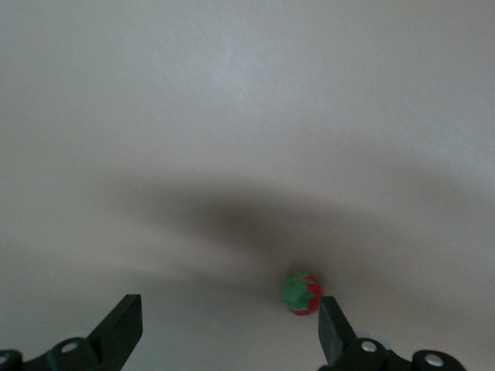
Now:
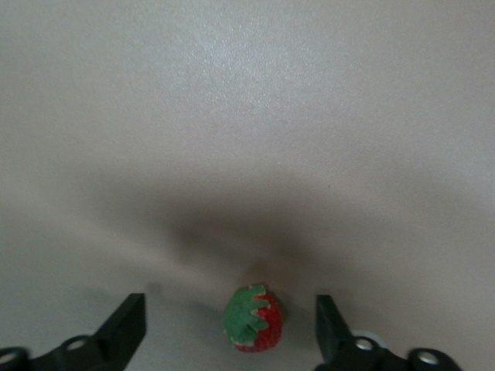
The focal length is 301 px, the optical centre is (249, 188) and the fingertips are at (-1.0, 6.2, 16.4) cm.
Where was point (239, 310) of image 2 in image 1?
[292, 287]
